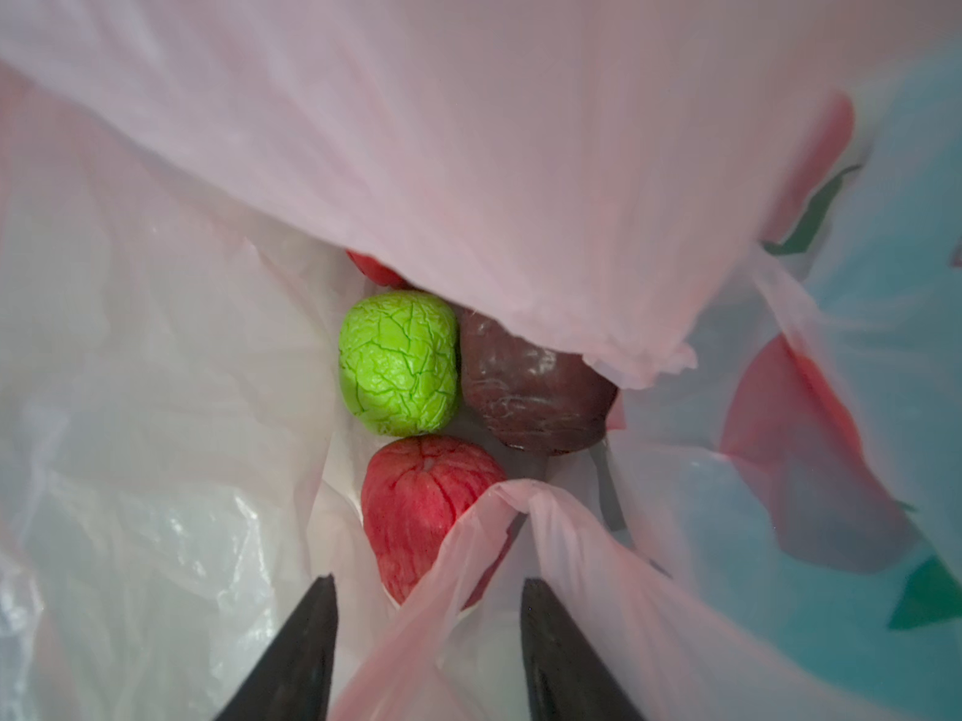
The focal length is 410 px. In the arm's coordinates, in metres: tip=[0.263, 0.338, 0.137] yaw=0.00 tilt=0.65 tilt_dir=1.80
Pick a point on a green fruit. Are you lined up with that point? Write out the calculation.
Green fruit: at (400, 330)
Where the gripper would land if it went straight down: (452, 581)
Error right in the picture ~ -0.036 m
Error up in the picture ~ 0.083 m
Picture right, in the arm's axes = (cos(yaw), sin(yaw)) = (cos(0.00), sin(0.00)) = (1.000, 0.000)
Picture up, in the arm's axes = (-sin(yaw), cos(yaw)) = (0.000, 1.000)
Move = error right * picture right + error up * picture up = -0.036 * (1.000, 0.000) + 0.083 * (0.000, 1.000) = (-0.036, 0.083) m
Goal = tip + move = (0.263, 0.338) + (-0.036, 0.083) = (0.227, 0.421) m
Distance to move = sqrt((-0.036)**2 + 0.083**2) = 0.090 m
Lined up (within 0.02 m)? 0.090 >= 0.02, so no
